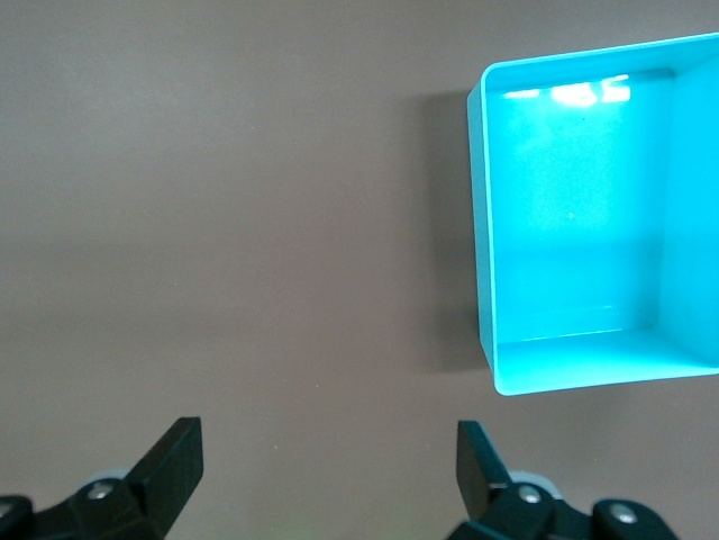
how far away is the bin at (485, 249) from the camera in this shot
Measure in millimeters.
about 437 mm

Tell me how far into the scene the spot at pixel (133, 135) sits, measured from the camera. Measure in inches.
about 19.0 in

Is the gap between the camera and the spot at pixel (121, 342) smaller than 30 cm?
no

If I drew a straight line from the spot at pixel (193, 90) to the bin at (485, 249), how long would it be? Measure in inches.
about 14.0 in

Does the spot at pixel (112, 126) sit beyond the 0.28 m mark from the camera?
yes

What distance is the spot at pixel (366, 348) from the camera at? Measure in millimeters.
about 546 mm

